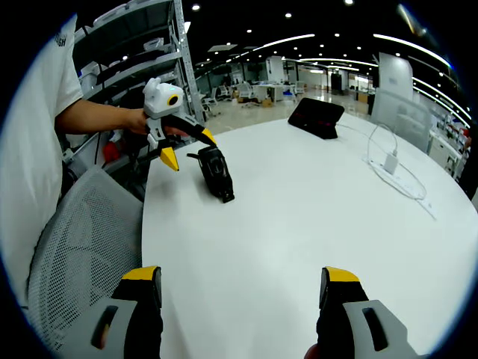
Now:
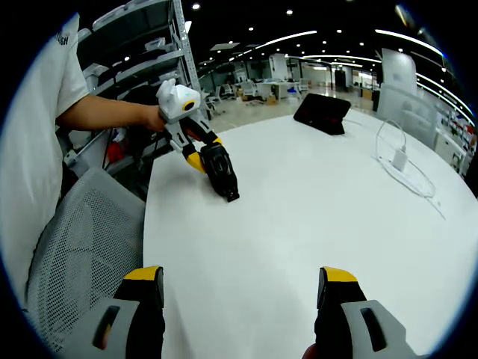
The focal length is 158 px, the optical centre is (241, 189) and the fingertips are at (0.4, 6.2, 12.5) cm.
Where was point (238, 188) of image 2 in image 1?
[233, 189]
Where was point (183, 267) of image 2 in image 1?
[178, 267]
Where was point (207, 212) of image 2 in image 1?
[203, 213]
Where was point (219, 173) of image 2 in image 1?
[215, 175]
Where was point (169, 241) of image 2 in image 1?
[167, 240]
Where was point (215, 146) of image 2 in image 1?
[212, 150]
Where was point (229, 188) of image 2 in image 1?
[225, 189]
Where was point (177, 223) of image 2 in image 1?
[173, 223]
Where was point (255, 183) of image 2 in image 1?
[251, 184]
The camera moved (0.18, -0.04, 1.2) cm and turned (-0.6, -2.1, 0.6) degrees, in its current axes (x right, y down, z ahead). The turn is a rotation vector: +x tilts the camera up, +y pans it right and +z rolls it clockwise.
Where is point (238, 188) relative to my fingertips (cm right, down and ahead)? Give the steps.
In image 1: (233, 189)
Lens distortion: small
With the camera's turn undone = (233, 189) rotated by (0.6, 2.1, -0.6) degrees = (239, 187)
Parallax in x = 239 − 238 = 1 px, too small to triangulate
Depth by eye ≈ 29.9 cm
Right of the camera = (x − centre x) × depth ÷ focal length = (238 − 241) × 29.9 ÷ 158 = -0.6 cm
Down from the camera = (y − centre y) × depth ÷ focal length = (188 − 189) × 29.9 ÷ 158 = -0.2 cm
Offset = (right, down, depth) − fingertips = (-0.6, -0.2, 29.9) − (0.4, 6.2, 12.5) = (-1.0, -6.4, 17.4) cm
Between the fingers? no
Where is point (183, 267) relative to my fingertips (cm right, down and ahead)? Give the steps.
In image 1: (178, 267)
Lens distortion: too large to triangulate
Depth by eye ≈ 18.9 cm
Right of the camera ≈ -8.1 cm
Down from the camera ≈ 10.7 cm
Offset = (right, down, depth) − fingertips = (-8.1, 10.7, 18.9) − (0.4, 6.2, 12.5) = (-8.5, 4.5, 6.4) cm
Between the fingers? no
